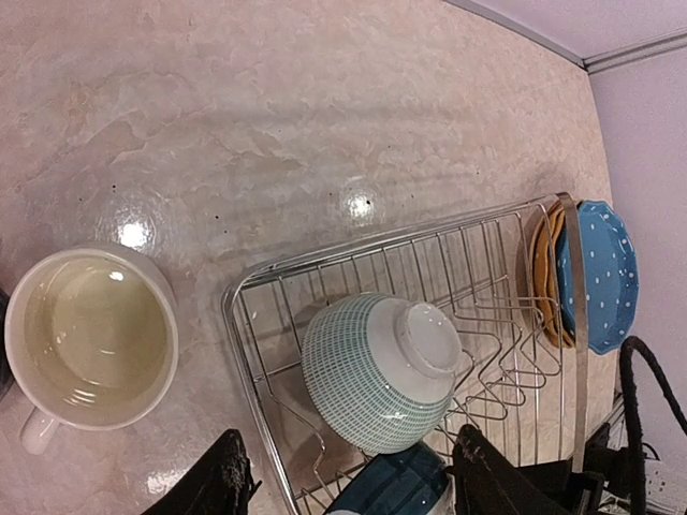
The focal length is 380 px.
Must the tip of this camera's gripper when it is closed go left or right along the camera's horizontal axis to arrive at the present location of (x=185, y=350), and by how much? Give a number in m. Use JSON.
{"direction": "left", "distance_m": 0.114}

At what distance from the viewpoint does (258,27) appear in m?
0.272

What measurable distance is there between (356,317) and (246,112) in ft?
0.574

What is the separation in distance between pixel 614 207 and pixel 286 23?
0.731 metres

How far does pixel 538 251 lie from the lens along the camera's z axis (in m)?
0.403

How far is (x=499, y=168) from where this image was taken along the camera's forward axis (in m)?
0.413

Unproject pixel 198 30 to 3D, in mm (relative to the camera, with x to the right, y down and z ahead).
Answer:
(-116, -180, 247)

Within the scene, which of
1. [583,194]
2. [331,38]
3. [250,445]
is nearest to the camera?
[250,445]

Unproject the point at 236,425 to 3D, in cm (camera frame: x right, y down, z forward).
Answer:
(-8.2, 12.7, 26.1)

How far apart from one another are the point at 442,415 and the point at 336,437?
12.1 centimetres

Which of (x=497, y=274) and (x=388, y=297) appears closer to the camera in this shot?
(x=388, y=297)

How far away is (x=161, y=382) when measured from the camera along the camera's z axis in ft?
0.551

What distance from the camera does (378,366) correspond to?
7.90 inches

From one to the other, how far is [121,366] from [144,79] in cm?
20.4

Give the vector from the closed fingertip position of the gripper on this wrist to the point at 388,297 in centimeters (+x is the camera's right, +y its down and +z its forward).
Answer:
(2.5, -2.7, 13.7)

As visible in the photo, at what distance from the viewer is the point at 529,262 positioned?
0.409m

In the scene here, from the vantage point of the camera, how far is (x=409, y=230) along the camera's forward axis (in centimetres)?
34.3

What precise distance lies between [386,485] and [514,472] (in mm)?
157

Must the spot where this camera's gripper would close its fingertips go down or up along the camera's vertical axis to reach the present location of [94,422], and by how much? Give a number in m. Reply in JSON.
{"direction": "down", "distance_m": 0.030}

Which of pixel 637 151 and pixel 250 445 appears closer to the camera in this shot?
pixel 250 445

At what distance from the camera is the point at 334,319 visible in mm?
224

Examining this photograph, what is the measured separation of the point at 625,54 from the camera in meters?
0.538

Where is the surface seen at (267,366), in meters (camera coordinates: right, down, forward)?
(-0.058, 0.082, 0.275)

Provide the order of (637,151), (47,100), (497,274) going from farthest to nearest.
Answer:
(637,151) > (497,274) > (47,100)

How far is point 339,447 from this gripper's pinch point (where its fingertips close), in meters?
0.239

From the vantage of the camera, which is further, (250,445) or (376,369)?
(250,445)

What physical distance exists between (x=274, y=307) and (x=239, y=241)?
55 mm
